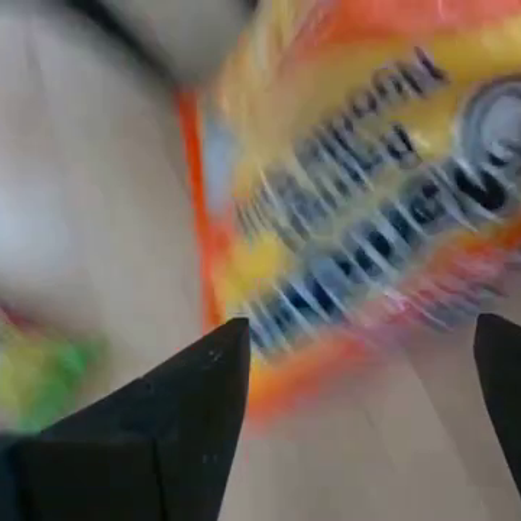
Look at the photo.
<question>Looking at the image, how far left or right of the fingertips is the orange Maruchan packet?</question>
<answer>right 0.4 centimetres</answer>
<question>For the orange Maruchan packet, give the up-or-down offset from the gripper's boresight in the wrist image.</question>
<answer>up 1.9 centimetres</answer>
<question>depth of the orange Maruchan packet
A. 10.9 centimetres B. 7.1 centimetres</question>
<answer>A</answer>
